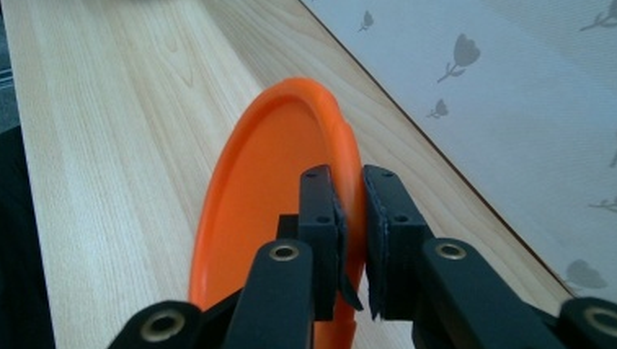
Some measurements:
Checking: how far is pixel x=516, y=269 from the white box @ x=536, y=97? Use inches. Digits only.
4.3
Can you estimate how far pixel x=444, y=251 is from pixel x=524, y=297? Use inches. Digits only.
7.1
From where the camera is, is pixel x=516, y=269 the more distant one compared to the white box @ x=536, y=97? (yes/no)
Yes
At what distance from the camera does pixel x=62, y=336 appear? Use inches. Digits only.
7.6
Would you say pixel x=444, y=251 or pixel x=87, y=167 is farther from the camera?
pixel x=87, y=167
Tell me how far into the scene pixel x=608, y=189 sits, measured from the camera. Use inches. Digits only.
6.4
